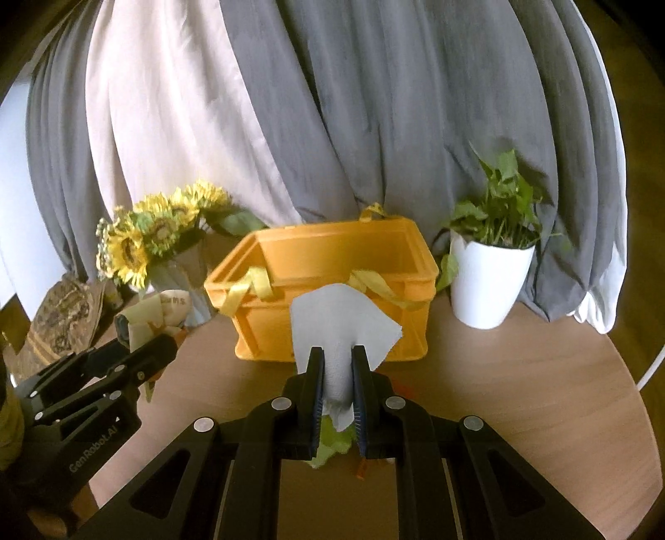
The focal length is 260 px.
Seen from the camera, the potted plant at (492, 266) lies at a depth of 11.5 in.
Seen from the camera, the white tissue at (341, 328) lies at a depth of 5.4 in.
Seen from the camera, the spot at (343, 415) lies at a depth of 4.4 in.
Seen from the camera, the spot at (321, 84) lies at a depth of 12.7 in.
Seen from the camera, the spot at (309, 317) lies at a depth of 5.6 in.
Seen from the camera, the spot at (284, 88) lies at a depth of 12.5 in.
